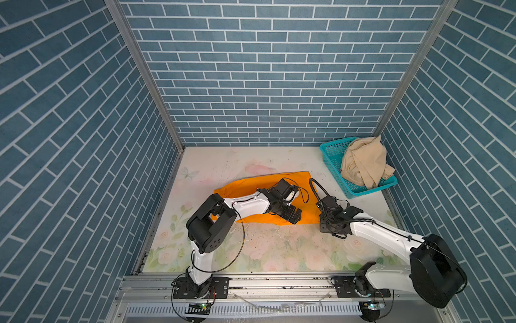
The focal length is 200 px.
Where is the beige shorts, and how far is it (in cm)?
(364, 160), 102.3 cm
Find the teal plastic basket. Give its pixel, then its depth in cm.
(332, 151), 116.7 cm
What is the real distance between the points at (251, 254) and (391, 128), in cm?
97.1
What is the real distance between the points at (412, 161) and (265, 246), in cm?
77.4
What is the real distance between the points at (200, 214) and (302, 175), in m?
0.677
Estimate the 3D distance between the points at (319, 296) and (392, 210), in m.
0.590
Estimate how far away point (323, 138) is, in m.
1.238
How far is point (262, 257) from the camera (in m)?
0.828
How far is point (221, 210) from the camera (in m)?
0.542
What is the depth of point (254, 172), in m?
1.123
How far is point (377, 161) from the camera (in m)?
0.982
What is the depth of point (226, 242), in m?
0.868
